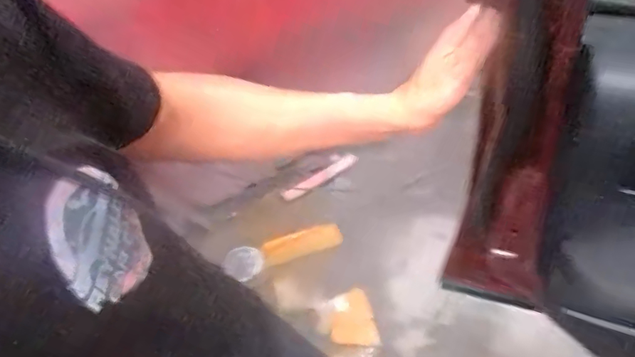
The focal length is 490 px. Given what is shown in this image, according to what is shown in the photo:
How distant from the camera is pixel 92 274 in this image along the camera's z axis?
0.853 ft

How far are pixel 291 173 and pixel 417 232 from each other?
0.429 metres

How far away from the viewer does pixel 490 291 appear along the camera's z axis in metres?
0.986

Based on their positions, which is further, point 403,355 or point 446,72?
point 403,355

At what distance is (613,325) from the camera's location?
0.634m

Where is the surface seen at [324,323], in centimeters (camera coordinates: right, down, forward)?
(1.9, 39.8, 135.3)

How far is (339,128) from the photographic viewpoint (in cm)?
48.2

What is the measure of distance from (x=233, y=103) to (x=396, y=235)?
1.069 meters

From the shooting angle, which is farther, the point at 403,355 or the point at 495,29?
the point at 403,355

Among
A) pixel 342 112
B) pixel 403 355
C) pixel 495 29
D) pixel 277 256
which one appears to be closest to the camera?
pixel 495 29

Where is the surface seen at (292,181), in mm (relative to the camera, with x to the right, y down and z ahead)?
(-77, 10, 1544)

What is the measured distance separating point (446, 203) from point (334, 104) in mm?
1059

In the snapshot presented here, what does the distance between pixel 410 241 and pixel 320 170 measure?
1.181 feet

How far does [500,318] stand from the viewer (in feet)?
4.436

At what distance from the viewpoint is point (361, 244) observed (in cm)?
148.4

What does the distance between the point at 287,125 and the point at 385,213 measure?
1056 mm

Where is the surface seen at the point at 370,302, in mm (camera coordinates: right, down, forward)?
(149, 350, 1389)

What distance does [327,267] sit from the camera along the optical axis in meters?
1.454

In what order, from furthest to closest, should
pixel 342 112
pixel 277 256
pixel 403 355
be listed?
pixel 277 256 → pixel 403 355 → pixel 342 112

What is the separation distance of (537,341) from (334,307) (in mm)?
542

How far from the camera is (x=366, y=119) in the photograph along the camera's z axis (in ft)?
1.555

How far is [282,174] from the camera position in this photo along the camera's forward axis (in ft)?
5.115

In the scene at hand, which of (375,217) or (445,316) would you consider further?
(375,217)
